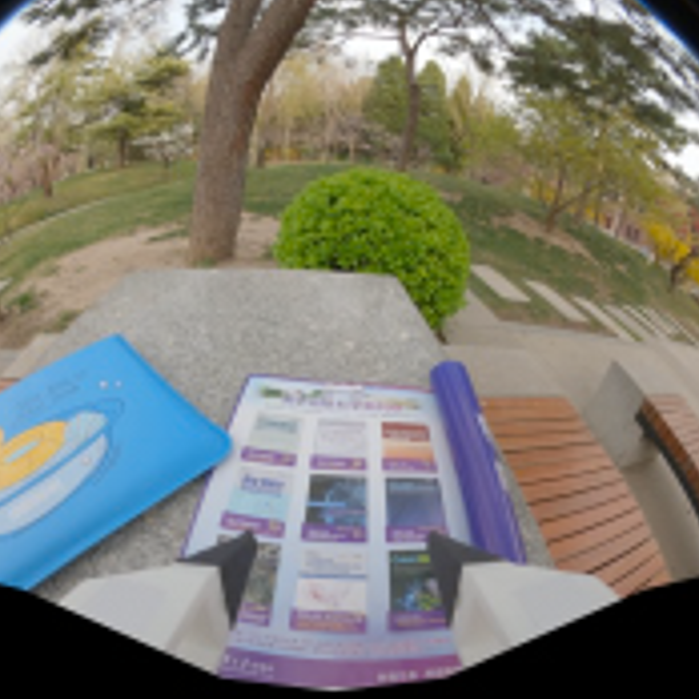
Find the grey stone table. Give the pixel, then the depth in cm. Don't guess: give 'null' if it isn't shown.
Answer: column 267, row 327, 48.3 centimeters
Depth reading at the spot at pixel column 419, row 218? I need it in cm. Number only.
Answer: 150.3
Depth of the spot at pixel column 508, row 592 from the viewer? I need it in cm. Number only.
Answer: 7.0
